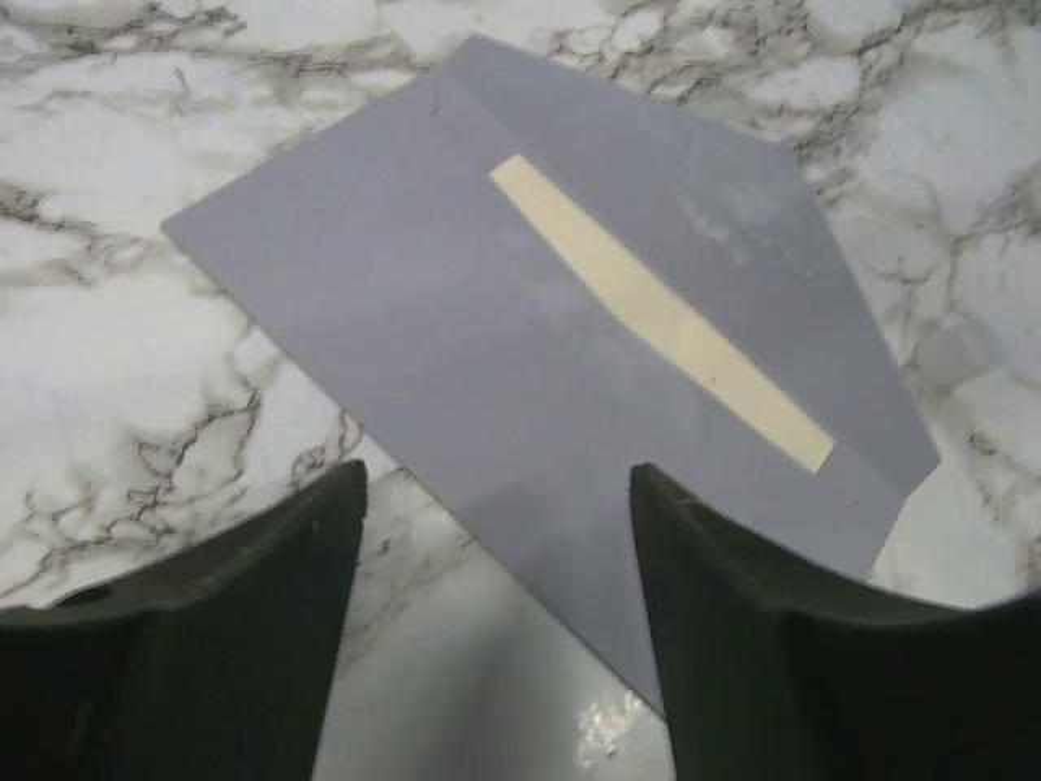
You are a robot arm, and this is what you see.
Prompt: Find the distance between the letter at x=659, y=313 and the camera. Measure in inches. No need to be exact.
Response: 8

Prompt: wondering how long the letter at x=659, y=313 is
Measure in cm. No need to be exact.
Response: 15

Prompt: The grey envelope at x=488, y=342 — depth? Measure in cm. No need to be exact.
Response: 19

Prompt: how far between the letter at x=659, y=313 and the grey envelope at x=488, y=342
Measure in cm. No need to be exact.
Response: 6

